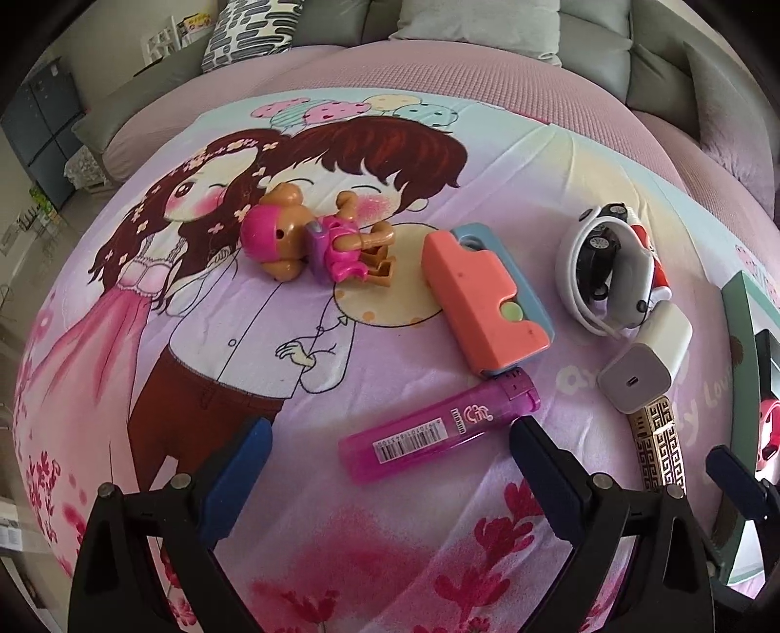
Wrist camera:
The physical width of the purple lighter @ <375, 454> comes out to 1.8 centimetres.
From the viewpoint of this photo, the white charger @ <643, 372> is 9.0 centimetres away.
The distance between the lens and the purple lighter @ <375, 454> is 10.3 centimetres.
